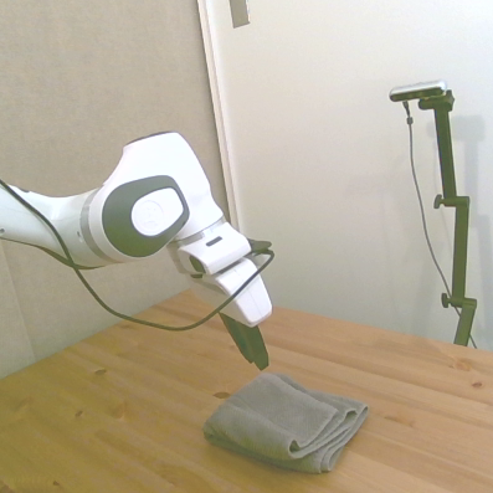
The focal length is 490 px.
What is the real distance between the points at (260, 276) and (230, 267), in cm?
3.8
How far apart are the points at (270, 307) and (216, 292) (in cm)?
8.8
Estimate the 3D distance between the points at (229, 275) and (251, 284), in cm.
3.0
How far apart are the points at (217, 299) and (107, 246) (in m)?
0.183
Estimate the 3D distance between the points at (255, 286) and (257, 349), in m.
0.137
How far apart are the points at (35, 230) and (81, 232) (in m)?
0.062
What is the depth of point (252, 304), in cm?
59.1
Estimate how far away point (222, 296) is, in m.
0.637
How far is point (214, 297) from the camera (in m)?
0.677
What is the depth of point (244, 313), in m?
0.590
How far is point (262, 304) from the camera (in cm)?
59.7
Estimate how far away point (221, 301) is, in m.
0.654
